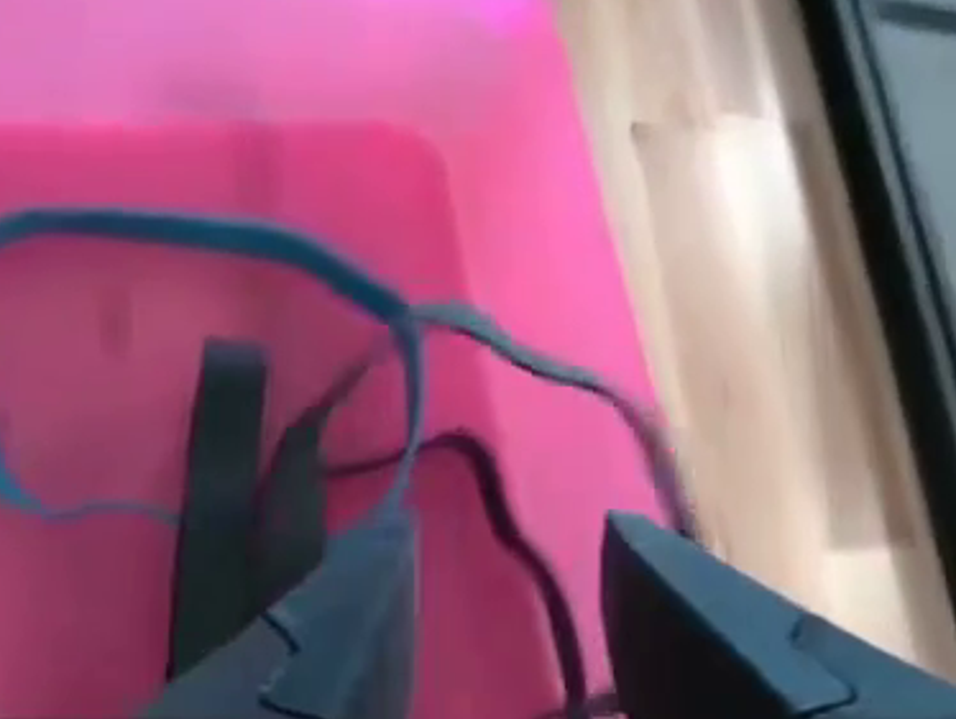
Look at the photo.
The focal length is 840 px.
Q1. With respect to the gripper, is the pink bin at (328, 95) located on the left or on the right?
A1. left

Q2. What is the projected distance from the fingertips to the pink bin along the approach direction (m)? Roughly is fine. Number only.
A2. 0.18

Q3. How big a vertical shift, in the gripper frame, aims the gripper at the pink bin (m)? Roughly is fine.
A3. 0.06 up

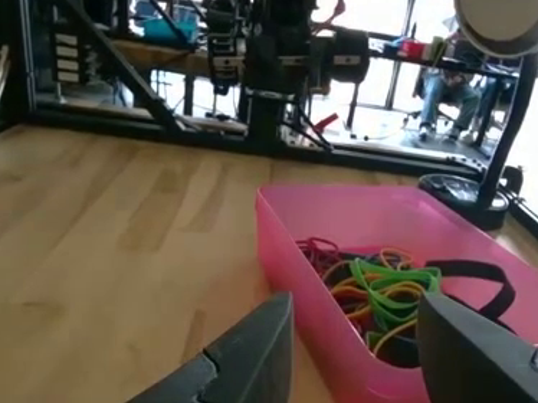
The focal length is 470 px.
Q4. What is the projected distance from the fingertips to the pink bin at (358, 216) along the approach direction (m)? Roughly is fine. Number only.
A4. 0.37

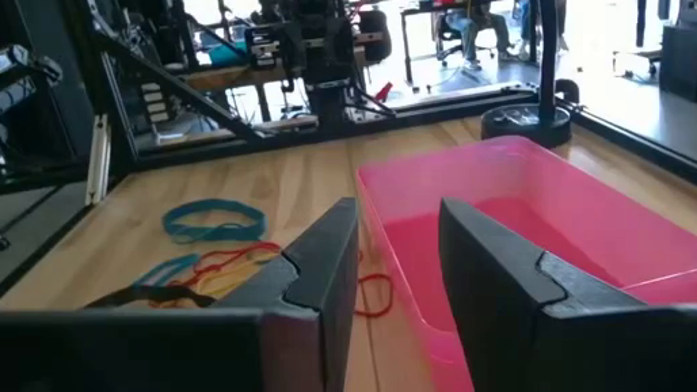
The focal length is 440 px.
Q5. What is the projected distance from the fingertips to the pink bin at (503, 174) along the approach direction (m)? Roughly is fine. Number only.
A5. 0.35

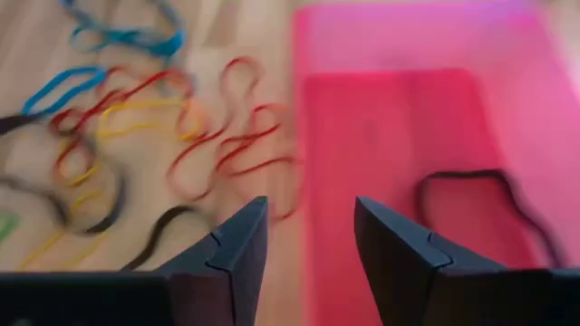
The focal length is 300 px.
Q6. What is the projected distance from the fingertips to the pink bin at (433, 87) along the approach direction (m)? Roughly is fine. Number only.
A6. 0.18

